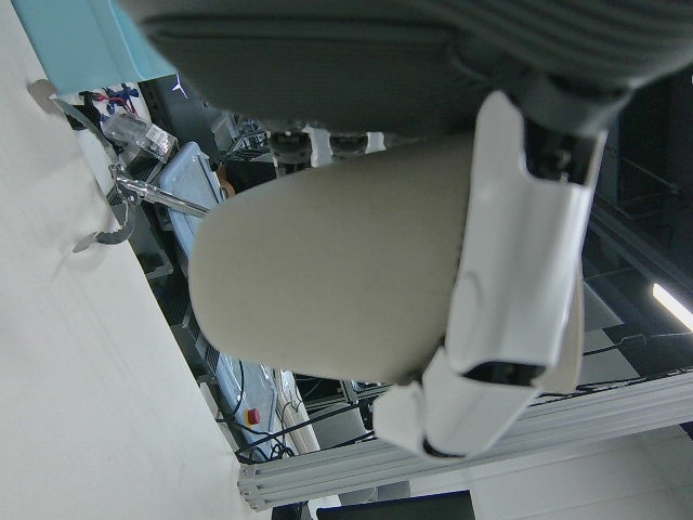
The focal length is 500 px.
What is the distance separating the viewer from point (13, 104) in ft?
1.398

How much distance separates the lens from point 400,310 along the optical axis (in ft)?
0.336

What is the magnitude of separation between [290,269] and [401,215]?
2.8cm

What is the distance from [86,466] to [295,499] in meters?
0.379

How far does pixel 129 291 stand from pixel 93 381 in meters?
0.121

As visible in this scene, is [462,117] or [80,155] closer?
[462,117]

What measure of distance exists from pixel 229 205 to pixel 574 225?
0.083 meters

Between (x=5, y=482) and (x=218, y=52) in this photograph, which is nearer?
(x=218, y=52)

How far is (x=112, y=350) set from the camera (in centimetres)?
48.6

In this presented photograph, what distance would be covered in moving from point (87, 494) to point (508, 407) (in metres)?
0.429

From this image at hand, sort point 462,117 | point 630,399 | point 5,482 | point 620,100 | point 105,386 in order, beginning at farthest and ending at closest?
point 630,399
point 105,386
point 5,482
point 462,117
point 620,100

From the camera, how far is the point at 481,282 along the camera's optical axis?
0.081m

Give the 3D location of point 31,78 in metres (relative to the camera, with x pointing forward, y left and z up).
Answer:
(0.460, 0.291, 0.165)

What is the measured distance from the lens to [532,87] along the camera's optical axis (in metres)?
0.068

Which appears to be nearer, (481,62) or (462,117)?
(481,62)

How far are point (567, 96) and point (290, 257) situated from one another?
0.065 metres

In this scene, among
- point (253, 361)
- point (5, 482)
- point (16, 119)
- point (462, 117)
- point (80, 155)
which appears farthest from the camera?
point (80, 155)

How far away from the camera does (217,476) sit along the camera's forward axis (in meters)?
0.646

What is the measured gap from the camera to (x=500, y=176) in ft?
0.244

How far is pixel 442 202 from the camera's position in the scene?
0.099m

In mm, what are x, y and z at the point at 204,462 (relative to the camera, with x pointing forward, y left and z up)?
(622, 179, -254)

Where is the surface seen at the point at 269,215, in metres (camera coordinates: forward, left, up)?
(0.117, 0.018, 0.010)

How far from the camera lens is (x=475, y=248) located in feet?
0.267
